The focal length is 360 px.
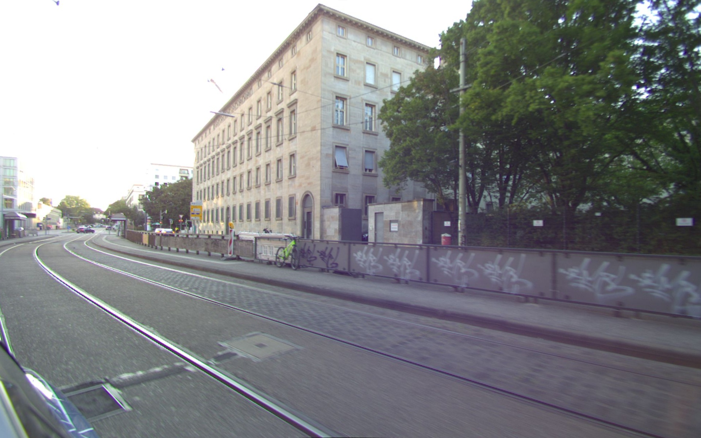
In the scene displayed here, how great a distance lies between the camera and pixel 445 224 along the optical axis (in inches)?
889

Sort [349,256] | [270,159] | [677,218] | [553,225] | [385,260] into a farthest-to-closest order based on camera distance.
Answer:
[270,159] → [553,225] → [677,218] → [349,256] → [385,260]

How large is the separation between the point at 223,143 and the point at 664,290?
5990 cm

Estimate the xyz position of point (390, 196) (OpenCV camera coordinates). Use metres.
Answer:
(4.51, -2.04, 35.93)

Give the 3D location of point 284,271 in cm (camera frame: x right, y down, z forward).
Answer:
(-184, 159, 1114)

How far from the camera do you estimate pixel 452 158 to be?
21.0m

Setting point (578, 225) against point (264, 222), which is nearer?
point (578, 225)

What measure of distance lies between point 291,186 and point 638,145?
27.6 m

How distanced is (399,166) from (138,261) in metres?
14.4

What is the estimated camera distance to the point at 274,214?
40.2m

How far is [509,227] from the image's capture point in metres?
17.4

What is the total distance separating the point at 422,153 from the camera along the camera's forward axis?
18.8 m

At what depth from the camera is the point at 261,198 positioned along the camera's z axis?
43.7 m

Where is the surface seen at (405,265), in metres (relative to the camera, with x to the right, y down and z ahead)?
(1.42, 1.10, 8.62)

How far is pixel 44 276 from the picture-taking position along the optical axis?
426 inches

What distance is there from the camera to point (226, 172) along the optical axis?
5731 cm

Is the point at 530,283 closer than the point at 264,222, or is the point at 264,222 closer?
the point at 530,283

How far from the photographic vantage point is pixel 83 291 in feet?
27.0

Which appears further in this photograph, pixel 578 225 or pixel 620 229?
pixel 578 225

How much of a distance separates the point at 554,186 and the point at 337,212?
17555mm

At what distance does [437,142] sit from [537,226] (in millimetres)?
6229

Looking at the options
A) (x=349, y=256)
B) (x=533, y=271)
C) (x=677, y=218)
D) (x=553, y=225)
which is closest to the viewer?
(x=533, y=271)

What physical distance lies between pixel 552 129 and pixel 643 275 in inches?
372
